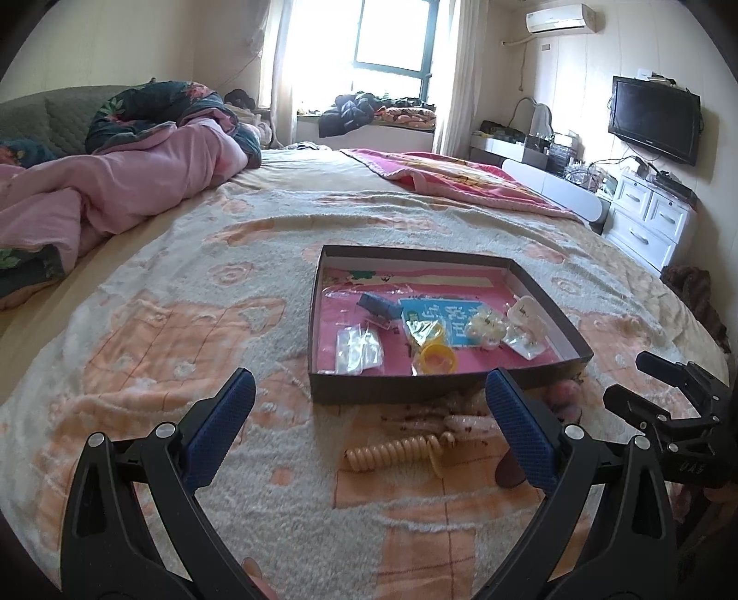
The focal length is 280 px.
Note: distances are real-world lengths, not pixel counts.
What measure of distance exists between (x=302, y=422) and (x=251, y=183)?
2.655 ft

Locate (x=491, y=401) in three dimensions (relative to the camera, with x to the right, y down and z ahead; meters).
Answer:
(0.051, 0.045, 0.104)

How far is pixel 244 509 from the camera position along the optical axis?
0.133 metres

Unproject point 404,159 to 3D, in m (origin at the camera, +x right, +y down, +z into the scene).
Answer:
(0.183, -0.663, 1.289)

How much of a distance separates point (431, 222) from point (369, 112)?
7.952 ft

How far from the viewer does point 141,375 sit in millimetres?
213

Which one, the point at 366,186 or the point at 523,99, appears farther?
the point at 523,99

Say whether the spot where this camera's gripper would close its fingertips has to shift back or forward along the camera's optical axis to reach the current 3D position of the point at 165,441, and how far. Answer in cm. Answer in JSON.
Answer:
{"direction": "back", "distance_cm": 7.4}

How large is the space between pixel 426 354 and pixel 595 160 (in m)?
2.388

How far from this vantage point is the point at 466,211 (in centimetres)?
66.3

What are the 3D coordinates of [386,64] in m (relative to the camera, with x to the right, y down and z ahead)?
(0.219, -2.700, 2.543)

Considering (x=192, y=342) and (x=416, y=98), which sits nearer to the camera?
(x=192, y=342)

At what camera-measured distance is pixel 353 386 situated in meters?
0.209

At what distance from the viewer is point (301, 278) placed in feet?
1.269

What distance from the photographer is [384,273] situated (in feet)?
1.333

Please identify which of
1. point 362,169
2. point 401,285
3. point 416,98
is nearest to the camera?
point 401,285

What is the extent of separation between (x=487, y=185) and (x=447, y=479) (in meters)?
1.049

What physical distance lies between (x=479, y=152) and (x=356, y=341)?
9.861ft

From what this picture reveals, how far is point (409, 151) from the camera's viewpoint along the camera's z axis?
263.3 cm

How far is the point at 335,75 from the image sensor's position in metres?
2.435

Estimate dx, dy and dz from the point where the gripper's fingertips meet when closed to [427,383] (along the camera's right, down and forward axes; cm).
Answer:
(4.7, 3.5, 8.2)

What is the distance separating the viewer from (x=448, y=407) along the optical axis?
0.208 meters

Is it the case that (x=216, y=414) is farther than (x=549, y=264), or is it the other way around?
(x=549, y=264)

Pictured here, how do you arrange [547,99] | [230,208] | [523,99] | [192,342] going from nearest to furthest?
[192,342] → [230,208] → [547,99] → [523,99]

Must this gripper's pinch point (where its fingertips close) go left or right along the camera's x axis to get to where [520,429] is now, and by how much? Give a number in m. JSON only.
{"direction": "right", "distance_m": 0.051}

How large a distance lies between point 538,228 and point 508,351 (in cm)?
58.4

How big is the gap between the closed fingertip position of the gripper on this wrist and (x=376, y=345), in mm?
123
